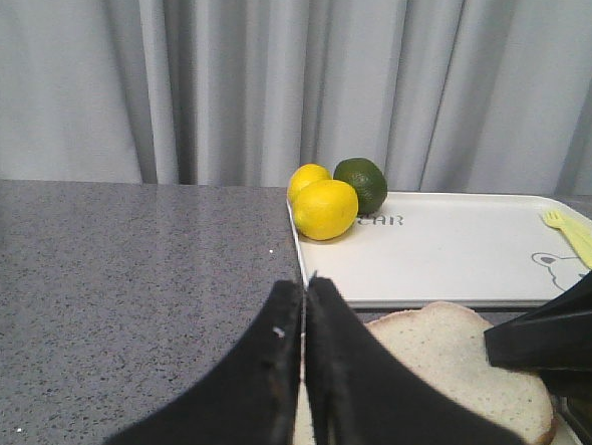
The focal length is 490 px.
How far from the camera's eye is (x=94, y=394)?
0.330 meters

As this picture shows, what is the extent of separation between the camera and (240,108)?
28.29 inches

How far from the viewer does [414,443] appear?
2.24 inches

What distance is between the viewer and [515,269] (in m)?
0.509

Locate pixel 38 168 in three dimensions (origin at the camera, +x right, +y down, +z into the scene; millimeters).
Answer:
(-356, -75, 687)

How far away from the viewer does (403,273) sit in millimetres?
488

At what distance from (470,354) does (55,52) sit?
60.1 cm

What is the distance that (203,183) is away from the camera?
730 mm

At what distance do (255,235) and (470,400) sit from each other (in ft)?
1.115

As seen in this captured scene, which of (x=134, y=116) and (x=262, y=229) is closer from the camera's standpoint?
(x=262, y=229)

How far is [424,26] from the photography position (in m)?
0.650

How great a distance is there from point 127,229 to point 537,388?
1.444ft

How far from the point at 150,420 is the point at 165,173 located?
67.5cm

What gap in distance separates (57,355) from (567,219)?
1.925 ft

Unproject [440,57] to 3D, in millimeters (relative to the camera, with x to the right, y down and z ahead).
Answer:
(197, -224, 660)

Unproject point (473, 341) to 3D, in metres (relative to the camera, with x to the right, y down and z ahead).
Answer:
(0.100, 0.067, 0.283)

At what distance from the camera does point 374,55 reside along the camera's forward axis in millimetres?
648

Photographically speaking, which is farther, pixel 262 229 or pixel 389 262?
pixel 262 229

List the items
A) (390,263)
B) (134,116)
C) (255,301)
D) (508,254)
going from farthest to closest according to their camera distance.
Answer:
1. (134,116)
2. (508,254)
3. (390,263)
4. (255,301)

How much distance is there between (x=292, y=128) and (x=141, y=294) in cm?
34.4

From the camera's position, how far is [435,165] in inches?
28.76

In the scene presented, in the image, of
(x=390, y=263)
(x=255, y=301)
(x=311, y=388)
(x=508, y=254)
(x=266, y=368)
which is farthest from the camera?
(x=508, y=254)

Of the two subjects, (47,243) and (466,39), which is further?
(466,39)
